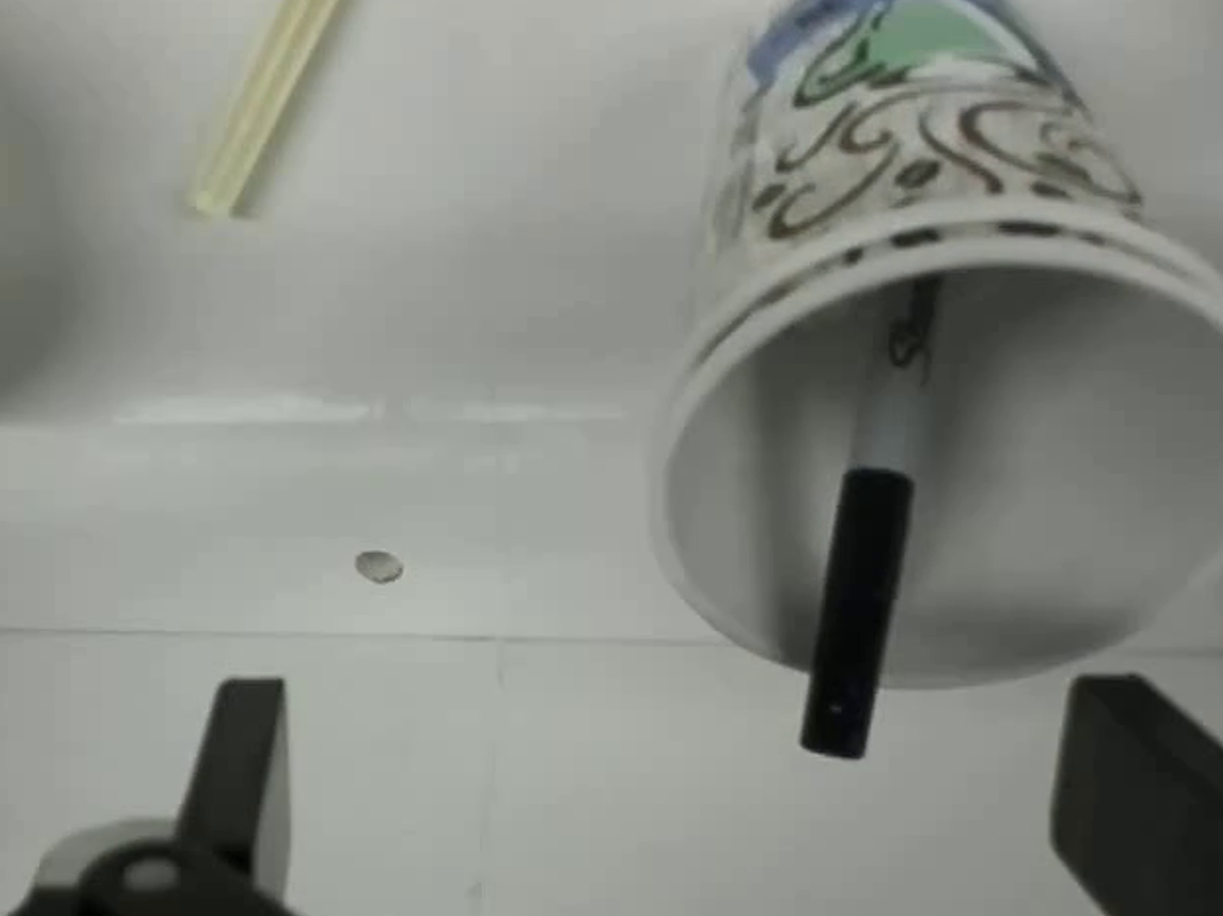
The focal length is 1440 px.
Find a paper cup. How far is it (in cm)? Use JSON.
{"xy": [921, 166], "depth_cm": 20.7}
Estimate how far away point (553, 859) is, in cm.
39.5
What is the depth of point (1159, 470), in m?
0.225
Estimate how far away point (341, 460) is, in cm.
40.2
